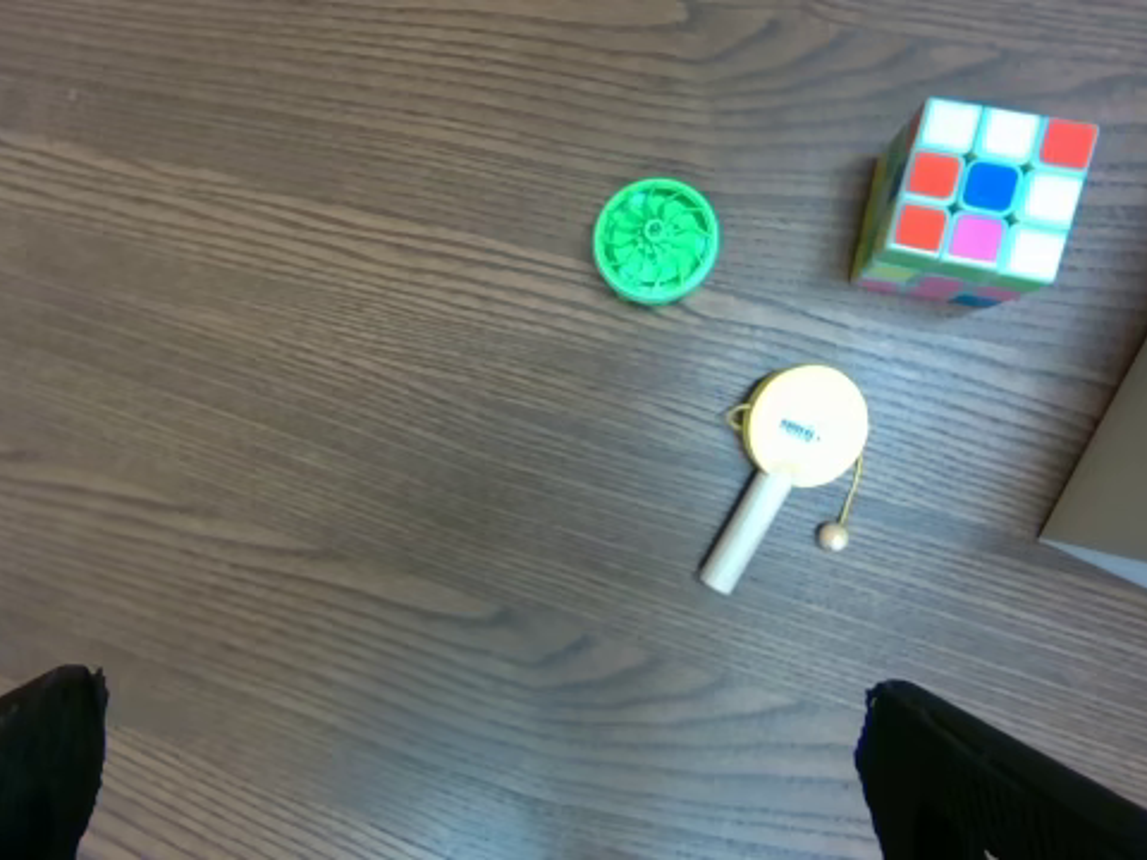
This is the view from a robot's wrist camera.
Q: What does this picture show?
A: A wooden surface holds a puzzle cube with coloured squares, a round green plastic piece, a small rattle drum with a handle, and part of a grey-brown object at the right edge, with dark gripper fingers at the bottom corners.
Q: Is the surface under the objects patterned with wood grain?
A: Yes, the surface has a visible wood grain pattern.
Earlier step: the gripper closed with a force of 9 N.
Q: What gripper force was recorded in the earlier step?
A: The recorded gripper force was 9 N.
Q: At what distance from the camera does the cube at 983,197 appear? Use a full sentence.
A: The cube at 983,197 lies at roughly 10.5 in from the camera.
Q: how wide would u say the disc at 651,240 is
Use a full sentence.
A: A gripper closing on the disc at 651,240 needs an opening of about 2.1 in.
